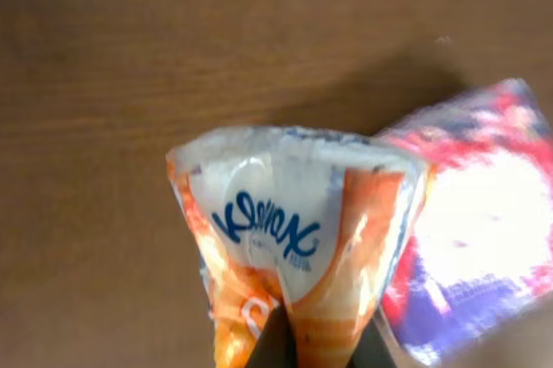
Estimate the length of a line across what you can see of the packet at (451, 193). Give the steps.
Real size ~ 13.1 cm
Endpoints: (411, 114), (514, 315)
Size in pixels = sqrt((514 - 411)**2 + (315 - 114)**2) = 226 px
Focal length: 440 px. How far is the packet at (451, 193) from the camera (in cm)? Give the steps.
Distance = focal length * real size / size in pixels = 440 * 13.1 / 226 = 25.5 cm
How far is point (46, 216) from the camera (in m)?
0.262
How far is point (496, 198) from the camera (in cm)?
24.6
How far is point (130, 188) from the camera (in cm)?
27.2
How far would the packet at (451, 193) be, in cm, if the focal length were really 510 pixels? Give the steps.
Distance = focal length * real size / size in pixels = 510 * 13.1 / 226 = 29.6 cm
